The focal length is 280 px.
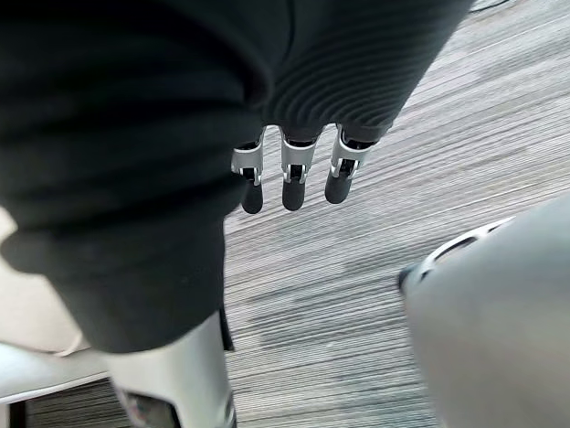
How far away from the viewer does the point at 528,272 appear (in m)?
0.137

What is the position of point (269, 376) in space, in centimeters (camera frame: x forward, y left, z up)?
(59.7, 3.4, -35.8)

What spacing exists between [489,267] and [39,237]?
0.185 m

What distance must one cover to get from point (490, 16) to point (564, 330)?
2.413 ft

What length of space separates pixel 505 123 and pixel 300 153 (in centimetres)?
61.2

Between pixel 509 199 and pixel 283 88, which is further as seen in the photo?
pixel 509 199

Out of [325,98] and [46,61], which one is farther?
[325,98]

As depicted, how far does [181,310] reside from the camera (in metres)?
0.058

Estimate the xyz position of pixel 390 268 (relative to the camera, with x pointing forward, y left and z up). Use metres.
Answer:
(0.557, -0.209, -0.109)

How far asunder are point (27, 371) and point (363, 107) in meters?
0.481

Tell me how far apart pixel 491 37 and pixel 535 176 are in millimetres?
308

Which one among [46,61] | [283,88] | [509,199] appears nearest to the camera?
[46,61]

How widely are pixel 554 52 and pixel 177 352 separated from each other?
2.646 feet

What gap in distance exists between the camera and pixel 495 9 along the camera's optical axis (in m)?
0.606

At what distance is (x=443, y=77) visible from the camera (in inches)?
23.98

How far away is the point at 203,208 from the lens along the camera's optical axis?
5.4 cm

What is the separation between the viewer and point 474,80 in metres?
0.587

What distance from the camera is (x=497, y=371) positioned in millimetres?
136

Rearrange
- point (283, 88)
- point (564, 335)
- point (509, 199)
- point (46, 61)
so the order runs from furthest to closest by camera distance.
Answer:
point (509, 199) > point (564, 335) > point (283, 88) > point (46, 61)

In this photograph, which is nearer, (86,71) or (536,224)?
(86,71)

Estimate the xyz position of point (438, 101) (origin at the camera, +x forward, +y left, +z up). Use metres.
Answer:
(0.601, -0.318, 0.233)

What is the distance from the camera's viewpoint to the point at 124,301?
0.172ft

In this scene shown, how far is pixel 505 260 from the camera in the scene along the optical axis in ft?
0.481
